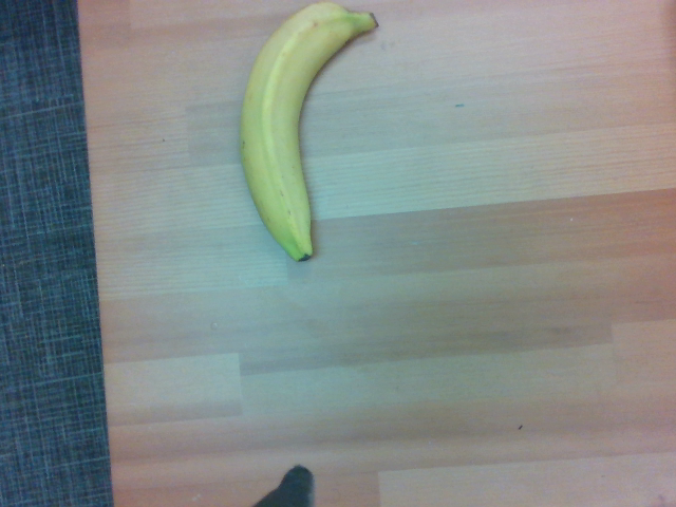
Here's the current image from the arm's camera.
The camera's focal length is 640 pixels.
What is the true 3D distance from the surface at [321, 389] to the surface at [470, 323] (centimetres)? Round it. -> approximately 11 cm
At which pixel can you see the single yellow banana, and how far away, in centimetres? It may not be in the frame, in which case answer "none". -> [277, 136], 41 cm
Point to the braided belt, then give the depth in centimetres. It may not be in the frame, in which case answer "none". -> none
